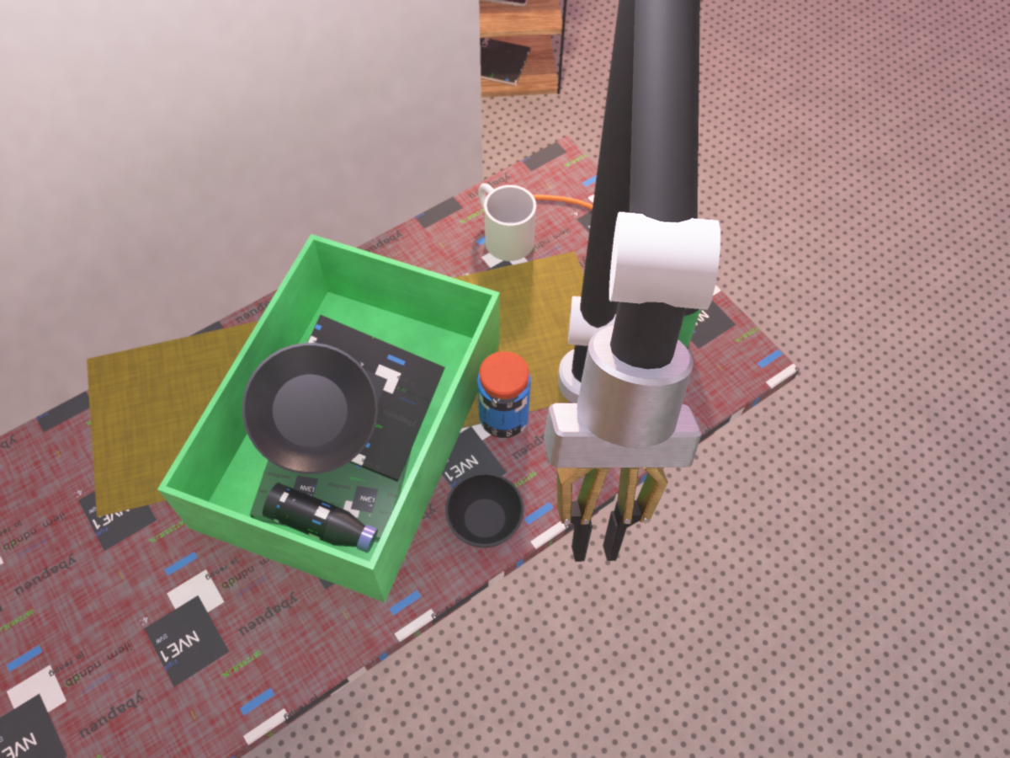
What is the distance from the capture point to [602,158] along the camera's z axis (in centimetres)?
89.0

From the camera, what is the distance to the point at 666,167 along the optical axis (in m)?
0.590

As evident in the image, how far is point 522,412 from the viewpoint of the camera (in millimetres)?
1151

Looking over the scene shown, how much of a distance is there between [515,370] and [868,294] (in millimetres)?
1543

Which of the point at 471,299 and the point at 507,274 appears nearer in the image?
the point at 471,299

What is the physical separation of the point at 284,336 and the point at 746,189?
1.666 meters

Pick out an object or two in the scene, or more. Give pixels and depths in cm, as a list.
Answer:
- jar (503, 394): 109.8 cm
- bottle (317, 518): 107.3 cm

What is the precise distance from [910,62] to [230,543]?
251.0cm

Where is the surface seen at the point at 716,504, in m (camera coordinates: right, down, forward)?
(0.468, 0.276, 2.067)

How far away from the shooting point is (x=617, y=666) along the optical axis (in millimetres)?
1891

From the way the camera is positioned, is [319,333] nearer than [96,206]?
Yes

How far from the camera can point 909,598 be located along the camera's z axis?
6.444 ft

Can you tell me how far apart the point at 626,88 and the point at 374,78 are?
78.5 centimetres

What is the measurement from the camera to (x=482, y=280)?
52.01 inches

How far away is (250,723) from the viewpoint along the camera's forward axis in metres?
1.025

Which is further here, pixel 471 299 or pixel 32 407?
pixel 32 407

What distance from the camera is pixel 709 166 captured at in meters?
2.557

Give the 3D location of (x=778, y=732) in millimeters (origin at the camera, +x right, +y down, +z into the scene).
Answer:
(536, 691, 1830)
